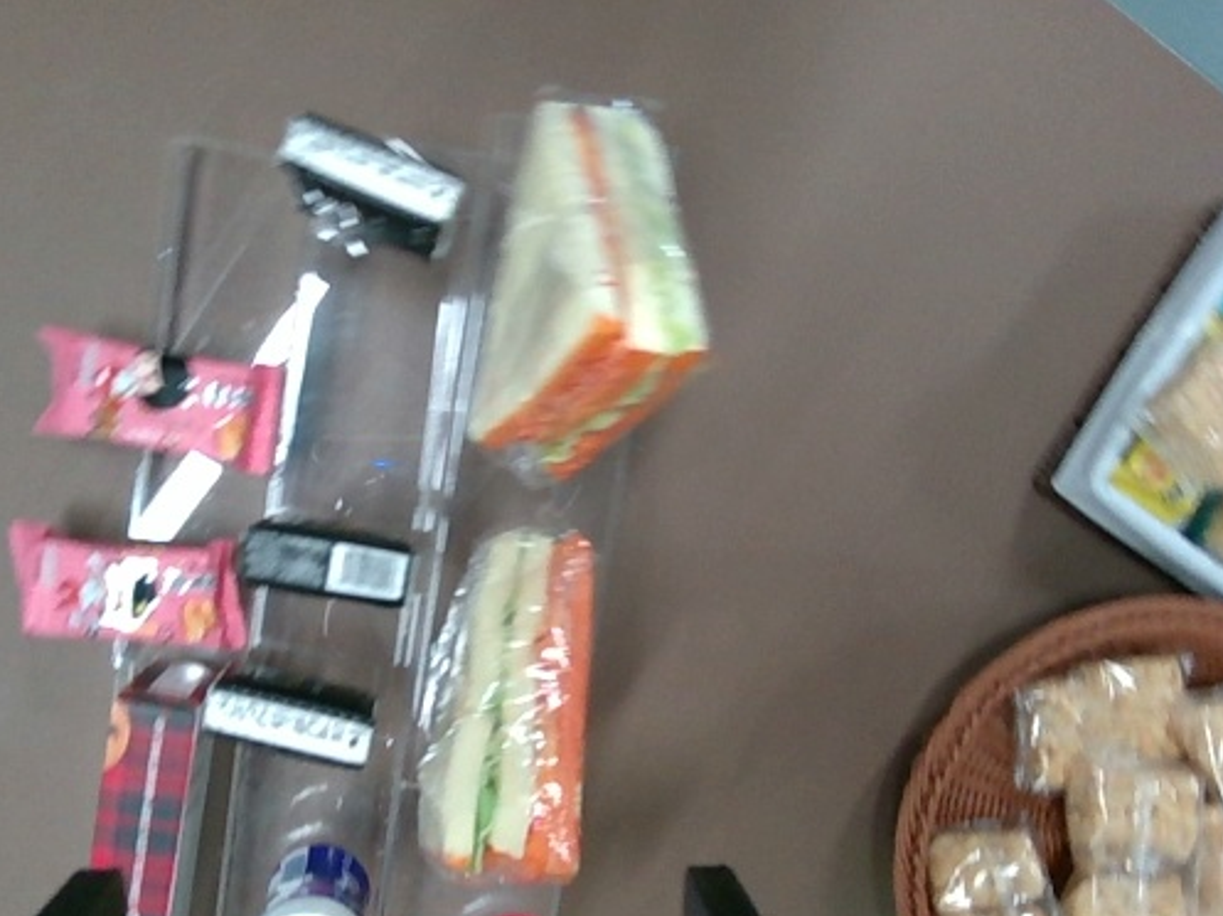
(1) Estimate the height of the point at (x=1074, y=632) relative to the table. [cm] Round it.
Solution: Around 4 cm
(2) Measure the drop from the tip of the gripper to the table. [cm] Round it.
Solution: Around 40 cm
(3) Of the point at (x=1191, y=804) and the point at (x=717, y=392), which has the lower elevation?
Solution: The point at (x=717, y=392)
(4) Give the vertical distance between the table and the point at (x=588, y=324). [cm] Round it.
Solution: Around 26 cm
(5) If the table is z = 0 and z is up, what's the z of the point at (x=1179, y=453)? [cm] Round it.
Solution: Around 6 cm
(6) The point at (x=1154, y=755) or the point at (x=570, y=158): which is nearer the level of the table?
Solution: The point at (x=1154, y=755)
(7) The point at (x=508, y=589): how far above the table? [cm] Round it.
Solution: Around 18 cm
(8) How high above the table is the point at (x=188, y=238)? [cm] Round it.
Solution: Around 0 cm
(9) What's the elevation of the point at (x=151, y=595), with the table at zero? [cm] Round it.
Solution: Around 7 cm
